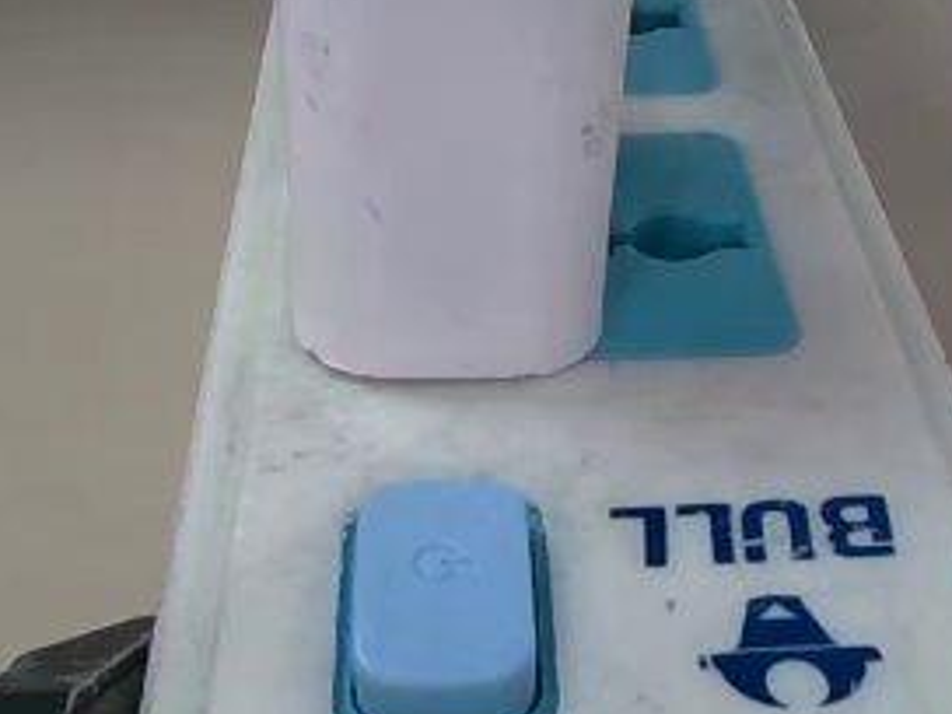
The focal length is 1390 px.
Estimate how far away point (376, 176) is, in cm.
8.7
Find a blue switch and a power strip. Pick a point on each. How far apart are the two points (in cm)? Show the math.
Blue switch: pixel (439, 614), depth ≈ 7.8 cm
Power strip: pixel (603, 572), depth ≈ 8.4 cm
Offset across the image ≈ 1.0 cm
Depth offset = 8.4 − 7.8 = 0.6 cm
Total distance = √(offset across the image² + depth offset²) = √(1.0² + 0.6²) = 1.2 cm
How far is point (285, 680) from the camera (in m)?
0.079
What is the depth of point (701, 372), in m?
0.097
